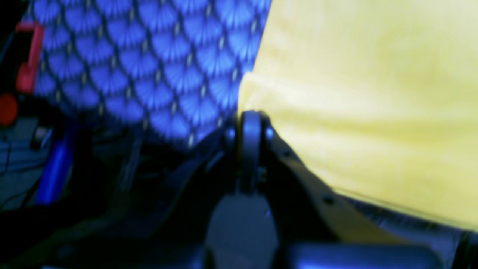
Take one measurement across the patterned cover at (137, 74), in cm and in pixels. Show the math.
Actual size: about 17.4 cm
Endpoints: (38, 74), (243, 74)
Apparent size = 243 - 38 = 205 px
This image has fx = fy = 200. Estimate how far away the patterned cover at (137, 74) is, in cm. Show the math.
Distance from the camera = focal length * actual size / apparent size = 200 * 17.4 / 205 = 17.0 cm
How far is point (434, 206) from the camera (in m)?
0.155
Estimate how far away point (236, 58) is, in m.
0.163
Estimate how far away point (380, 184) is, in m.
0.158
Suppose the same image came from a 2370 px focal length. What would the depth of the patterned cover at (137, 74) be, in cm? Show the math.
Distance from the camera = focal length * actual size / apparent size = 2370 * 17.4 / 205 = 201.2 cm
